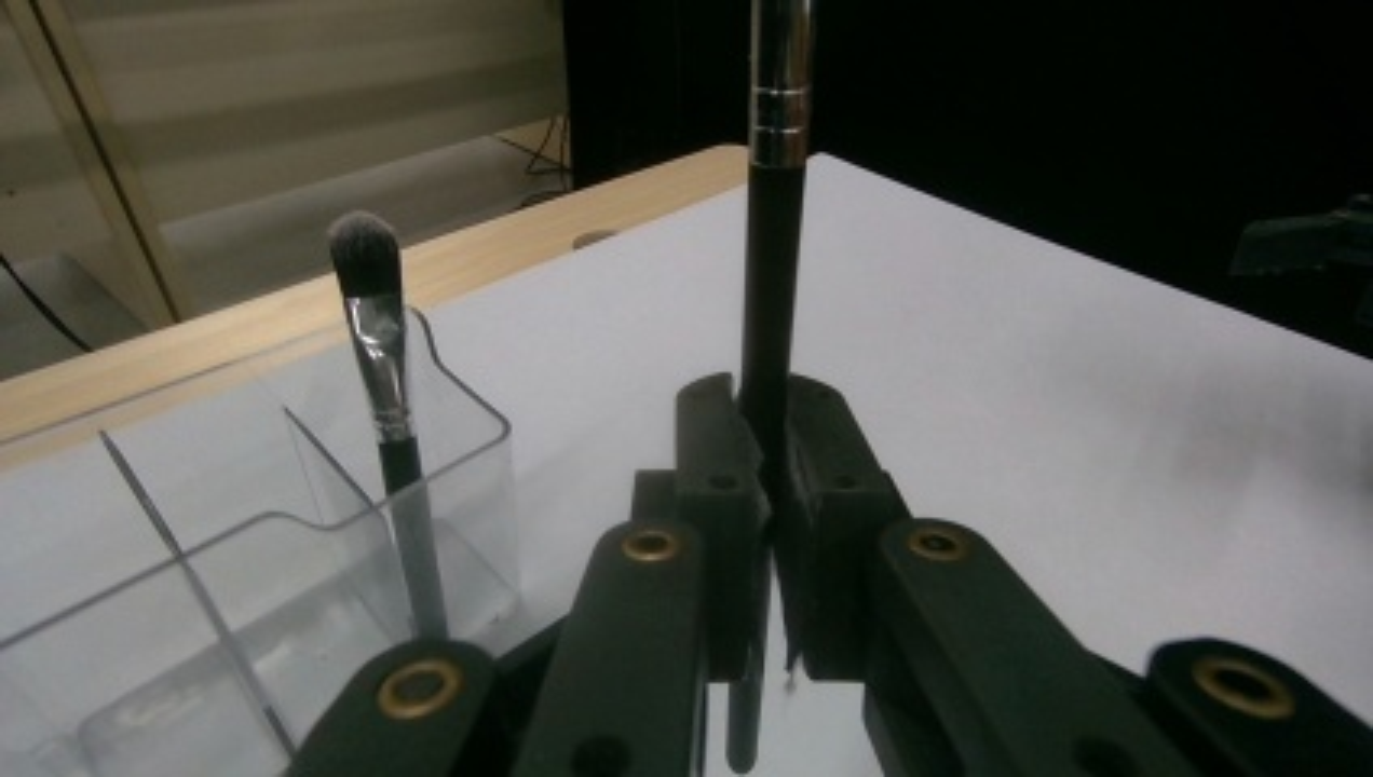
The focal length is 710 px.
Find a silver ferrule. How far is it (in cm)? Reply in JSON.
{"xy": [374, 312], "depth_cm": 21.0}
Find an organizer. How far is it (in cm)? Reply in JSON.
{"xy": [202, 590], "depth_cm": 15.0}
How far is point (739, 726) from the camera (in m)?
0.102
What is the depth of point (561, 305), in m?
0.410
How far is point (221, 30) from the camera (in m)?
1.176
